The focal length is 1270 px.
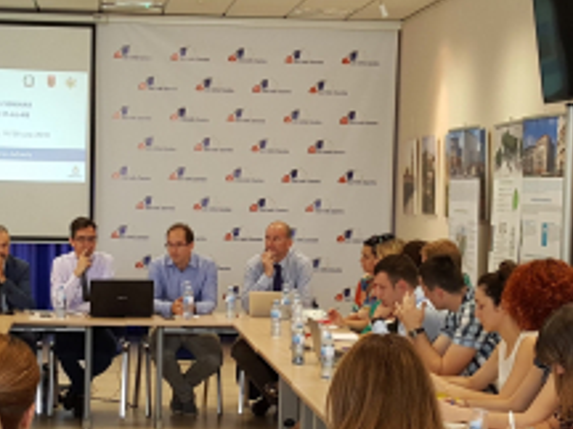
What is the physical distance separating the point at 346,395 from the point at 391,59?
430 inches

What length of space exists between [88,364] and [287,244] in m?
1.87

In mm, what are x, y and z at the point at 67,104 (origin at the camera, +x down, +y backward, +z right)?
(-1087, -12513, -2168)

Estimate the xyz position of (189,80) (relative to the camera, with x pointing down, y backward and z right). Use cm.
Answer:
(-135, -1286, -98)

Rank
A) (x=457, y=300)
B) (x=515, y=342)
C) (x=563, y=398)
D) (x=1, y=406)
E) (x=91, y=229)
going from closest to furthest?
1. (x=1, y=406)
2. (x=563, y=398)
3. (x=515, y=342)
4. (x=457, y=300)
5. (x=91, y=229)

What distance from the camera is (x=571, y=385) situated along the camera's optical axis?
12.9ft

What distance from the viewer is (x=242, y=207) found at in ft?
42.6

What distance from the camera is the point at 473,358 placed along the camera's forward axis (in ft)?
20.5

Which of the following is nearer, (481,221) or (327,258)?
(481,221)

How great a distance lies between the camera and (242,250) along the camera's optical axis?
13.0 meters

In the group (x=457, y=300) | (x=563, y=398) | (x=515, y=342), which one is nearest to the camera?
(x=563, y=398)

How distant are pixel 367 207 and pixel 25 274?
5084 millimetres

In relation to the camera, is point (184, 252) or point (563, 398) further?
point (184, 252)

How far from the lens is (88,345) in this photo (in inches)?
320

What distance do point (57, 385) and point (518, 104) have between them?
154 inches

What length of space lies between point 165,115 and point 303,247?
6.39 feet

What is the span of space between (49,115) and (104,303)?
438cm

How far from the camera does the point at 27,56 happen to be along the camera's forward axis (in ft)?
40.7

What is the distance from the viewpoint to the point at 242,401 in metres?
8.88

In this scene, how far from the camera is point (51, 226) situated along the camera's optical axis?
12.5 m

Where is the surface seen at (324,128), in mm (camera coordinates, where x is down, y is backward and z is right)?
(-880, -13056, 390)

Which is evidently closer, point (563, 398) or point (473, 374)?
point (563, 398)

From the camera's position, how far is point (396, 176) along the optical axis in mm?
13074
